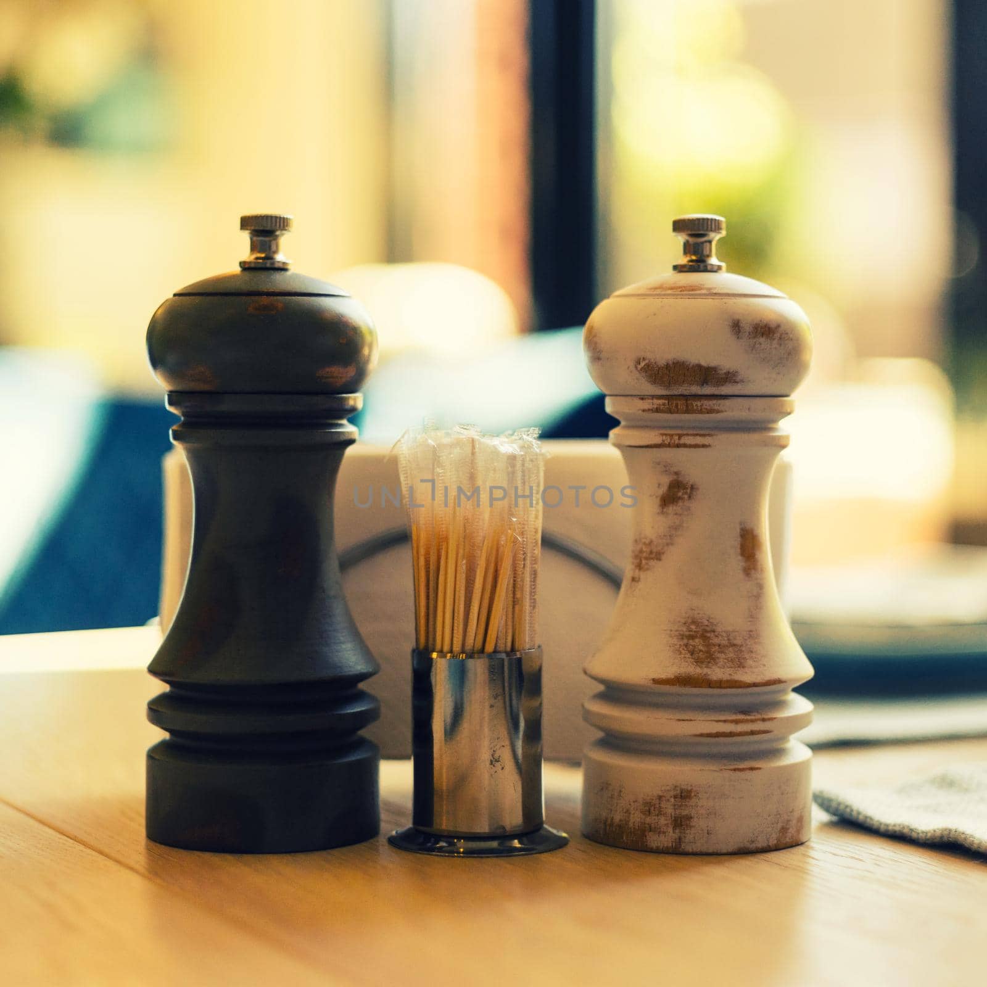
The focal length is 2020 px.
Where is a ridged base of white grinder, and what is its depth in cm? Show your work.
Pixel: (699, 777)
Edge pixels: (585, 779), (812, 777)
Apparent size = sqrt((812 - 585)**2 + (779 - 777)**2) = 227 px
Actual size ~ 5.1 cm
Distance from the camera = focal length * actual size / apparent size = 2020 * 5.1 / 227 = 45.4 cm
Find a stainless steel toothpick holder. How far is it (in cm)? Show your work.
Pixel: (478, 756)
Edge pixels: (476, 656), (478, 855)
Apparent size = sqrt((478 - 476)**2 + (855 - 656)**2) = 199 px
Actual size ~ 4.4 cm
Distance from the camera = focal length * actual size / apparent size = 2020 * 4.4 / 199 = 44.7 cm
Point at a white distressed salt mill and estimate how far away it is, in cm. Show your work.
Pixel: (696, 565)
Edge pixels: (696, 852), (701, 215)
Apparent size = sqrt((701 - 696)**2 + (852 - 215)**2) = 637 px
Actual size ~ 14.3 cm
Distance from the camera = focal length * actual size / apparent size = 2020 * 14.3 / 637 = 45.3 cm
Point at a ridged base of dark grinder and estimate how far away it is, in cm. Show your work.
Pixel: (261, 778)
Edge pixels: (148, 776), (377, 780)
Apparent size = sqrt((377 - 148)**2 + (780 - 776)**2) = 229 px
Actual size ~ 5.1 cm
Distance from the camera = focal length * actual size / apparent size = 2020 * 5.1 / 229 = 45.0 cm
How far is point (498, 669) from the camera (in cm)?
44.6
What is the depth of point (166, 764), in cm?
45.7
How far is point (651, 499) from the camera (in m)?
0.460
